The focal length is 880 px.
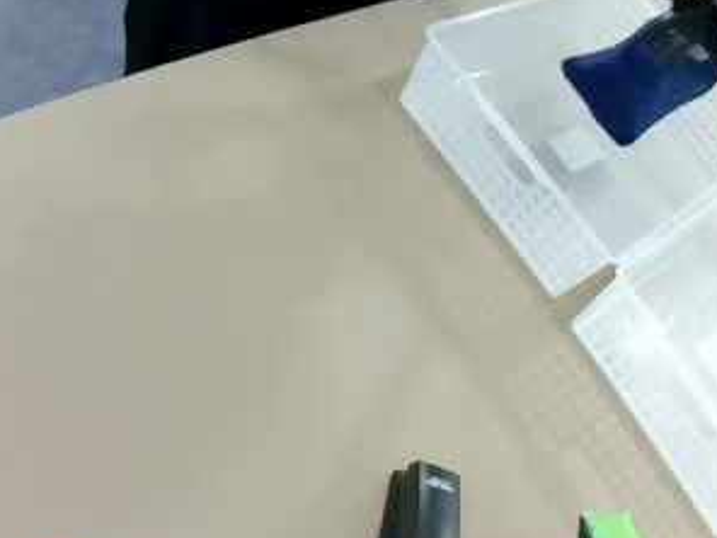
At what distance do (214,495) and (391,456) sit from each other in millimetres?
113

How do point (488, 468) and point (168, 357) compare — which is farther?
point (488, 468)

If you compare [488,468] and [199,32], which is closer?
[488,468]

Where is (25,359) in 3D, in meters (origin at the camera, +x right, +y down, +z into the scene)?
(-0.181, 0.049, 0.454)

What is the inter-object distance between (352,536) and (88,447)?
0.156 metres

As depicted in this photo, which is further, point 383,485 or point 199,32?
point 199,32

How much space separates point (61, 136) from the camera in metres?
0.533

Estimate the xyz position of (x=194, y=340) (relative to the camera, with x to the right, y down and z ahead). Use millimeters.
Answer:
(-94, 41, 502)

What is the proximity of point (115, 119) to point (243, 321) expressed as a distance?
161 mm

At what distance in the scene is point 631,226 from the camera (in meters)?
0.710

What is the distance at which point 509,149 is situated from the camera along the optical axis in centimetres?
59.9

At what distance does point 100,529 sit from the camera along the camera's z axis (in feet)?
1.397

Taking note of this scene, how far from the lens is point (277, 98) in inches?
24.43

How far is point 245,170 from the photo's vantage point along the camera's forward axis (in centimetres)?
57.8

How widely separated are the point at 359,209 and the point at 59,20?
1384 mm

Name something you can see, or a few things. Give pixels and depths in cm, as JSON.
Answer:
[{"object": "table", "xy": [151, 345], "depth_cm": 48.9}]

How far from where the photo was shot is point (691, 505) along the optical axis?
1.953ft

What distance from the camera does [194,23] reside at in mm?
926
